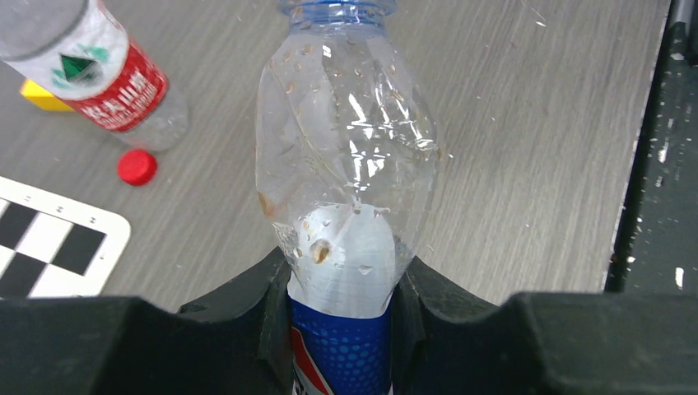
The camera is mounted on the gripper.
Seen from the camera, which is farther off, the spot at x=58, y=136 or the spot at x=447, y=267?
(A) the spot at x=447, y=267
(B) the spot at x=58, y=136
(B)
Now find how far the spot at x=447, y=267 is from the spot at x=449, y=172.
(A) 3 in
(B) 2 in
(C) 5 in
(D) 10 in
(A)
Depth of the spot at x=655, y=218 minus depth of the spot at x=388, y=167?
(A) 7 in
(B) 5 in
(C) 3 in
(A)
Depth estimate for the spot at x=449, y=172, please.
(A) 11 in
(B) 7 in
(A)
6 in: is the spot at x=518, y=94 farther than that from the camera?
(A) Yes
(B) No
(A)
